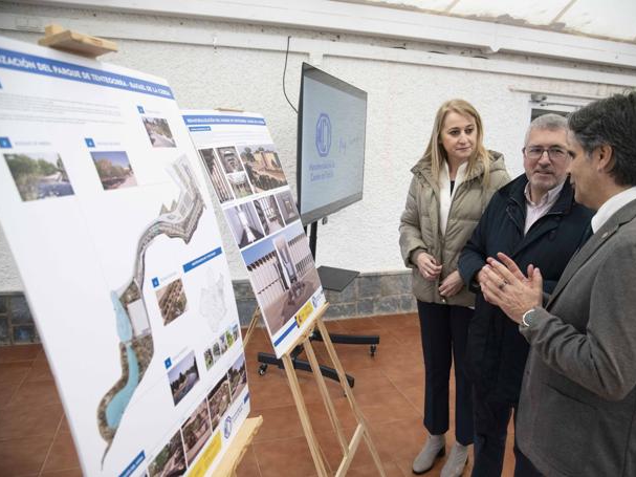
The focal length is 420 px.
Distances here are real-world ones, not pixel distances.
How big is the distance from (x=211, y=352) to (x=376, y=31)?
9.61 ft

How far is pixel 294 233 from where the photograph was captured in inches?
64.5

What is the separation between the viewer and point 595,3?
366 centimetres

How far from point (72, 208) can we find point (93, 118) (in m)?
0.21

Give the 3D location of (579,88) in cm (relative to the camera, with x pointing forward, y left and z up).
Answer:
(409, -256, 146)

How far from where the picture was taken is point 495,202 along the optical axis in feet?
5.18

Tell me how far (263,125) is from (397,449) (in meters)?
1.69

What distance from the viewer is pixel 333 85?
249 cm

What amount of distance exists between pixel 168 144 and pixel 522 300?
1012mm

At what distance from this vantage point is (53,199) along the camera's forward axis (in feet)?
2.27

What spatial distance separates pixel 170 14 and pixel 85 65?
230 centimetres

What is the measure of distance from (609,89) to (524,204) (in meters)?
3.78

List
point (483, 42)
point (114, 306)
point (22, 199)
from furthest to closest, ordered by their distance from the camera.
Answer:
point (483, 42)
point (114, 306)
point (22, 199)

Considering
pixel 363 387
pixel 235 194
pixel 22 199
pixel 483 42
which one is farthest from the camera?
pixel 483 42

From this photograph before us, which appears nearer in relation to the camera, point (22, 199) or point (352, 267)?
point (22, 199)

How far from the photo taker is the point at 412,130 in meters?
3.63

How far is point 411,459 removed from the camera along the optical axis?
2.04 metres

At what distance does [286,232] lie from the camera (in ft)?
5.12

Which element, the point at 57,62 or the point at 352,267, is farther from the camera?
the point at 352,267

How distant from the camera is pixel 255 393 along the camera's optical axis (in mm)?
2551

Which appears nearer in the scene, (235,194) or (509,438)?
(235,194)

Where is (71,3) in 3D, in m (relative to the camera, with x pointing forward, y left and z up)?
(2.58, 1.52, 1.45)

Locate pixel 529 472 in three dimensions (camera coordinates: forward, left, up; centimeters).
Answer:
(126, -64, -70)
